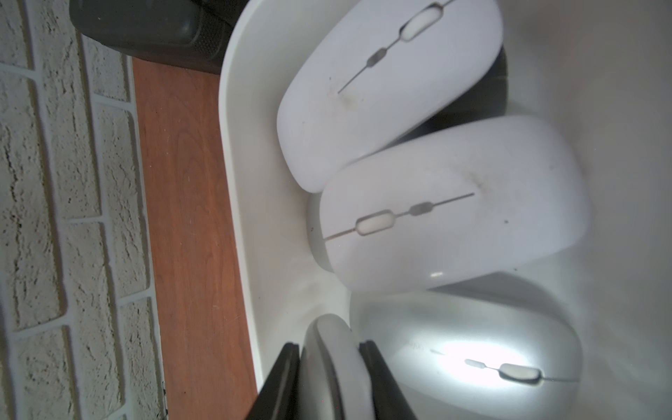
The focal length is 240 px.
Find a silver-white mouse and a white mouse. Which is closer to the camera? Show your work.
Silver-white mouse: pixel (481, 357), depth ~ 11.2 cm
White mouse: pixel (467, 202), depth ~ 9.0 cm
Comparison: 9.0 < 11.2
Closer to the camera: white mouse
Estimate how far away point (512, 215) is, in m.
0.09
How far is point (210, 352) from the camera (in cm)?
26.5
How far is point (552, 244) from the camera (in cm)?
8.6
